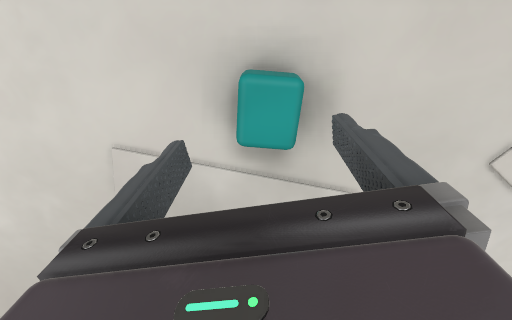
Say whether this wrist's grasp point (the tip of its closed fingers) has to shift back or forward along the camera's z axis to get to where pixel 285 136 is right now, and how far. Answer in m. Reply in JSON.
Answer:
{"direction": "forward", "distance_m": 0.029}

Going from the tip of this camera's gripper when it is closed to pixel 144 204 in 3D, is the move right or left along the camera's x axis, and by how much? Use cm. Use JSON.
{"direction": "left", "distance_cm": 5.7}

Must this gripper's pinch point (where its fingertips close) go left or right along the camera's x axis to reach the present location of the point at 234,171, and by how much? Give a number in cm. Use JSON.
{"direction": "left", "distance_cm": 2.6}

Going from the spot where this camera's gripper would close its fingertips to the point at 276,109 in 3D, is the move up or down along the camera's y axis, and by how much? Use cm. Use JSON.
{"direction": "up", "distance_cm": 2.9}

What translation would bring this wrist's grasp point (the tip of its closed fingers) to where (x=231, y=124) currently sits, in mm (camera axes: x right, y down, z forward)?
(-27, -23, 67)

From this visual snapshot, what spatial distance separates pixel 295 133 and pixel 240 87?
6.2 cm

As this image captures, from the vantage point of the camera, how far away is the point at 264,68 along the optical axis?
227 mm

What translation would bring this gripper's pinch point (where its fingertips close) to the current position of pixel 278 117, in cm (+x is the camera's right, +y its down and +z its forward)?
(1.7, -2.2, 2.1)

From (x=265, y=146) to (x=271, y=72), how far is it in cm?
6.4

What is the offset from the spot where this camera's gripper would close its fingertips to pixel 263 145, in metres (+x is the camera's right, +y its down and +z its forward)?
(0.005, 0.000, 0.034)

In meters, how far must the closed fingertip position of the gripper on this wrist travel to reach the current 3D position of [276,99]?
0.042

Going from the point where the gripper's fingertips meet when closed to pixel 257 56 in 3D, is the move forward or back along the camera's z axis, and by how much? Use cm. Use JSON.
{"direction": "forward", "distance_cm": 3.7}

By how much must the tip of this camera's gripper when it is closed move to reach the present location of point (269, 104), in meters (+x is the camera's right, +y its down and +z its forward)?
(0.010, -0.032, 0.016)

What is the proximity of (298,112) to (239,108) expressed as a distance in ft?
0.164

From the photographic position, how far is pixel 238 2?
0.668ft

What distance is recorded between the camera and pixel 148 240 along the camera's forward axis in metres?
0.071

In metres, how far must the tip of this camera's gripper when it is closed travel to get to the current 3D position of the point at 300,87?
0.057

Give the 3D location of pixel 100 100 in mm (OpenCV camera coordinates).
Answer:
(-156, -60, 245)

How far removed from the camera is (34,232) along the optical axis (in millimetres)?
329

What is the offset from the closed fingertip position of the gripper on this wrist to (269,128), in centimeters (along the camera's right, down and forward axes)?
(1.0, -1.4, 2.6)
